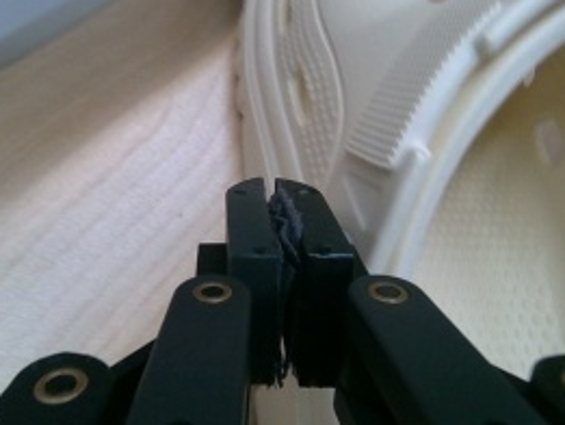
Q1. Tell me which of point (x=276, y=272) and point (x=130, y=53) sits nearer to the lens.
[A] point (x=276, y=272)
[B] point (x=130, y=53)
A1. A

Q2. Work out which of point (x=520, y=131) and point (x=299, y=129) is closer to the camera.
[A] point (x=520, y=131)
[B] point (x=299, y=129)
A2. B

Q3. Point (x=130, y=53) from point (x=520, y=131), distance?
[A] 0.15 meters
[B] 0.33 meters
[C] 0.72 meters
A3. A

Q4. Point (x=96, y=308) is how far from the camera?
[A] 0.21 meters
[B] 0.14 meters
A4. B

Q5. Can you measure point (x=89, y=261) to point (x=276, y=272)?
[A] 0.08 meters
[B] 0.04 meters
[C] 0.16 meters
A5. A

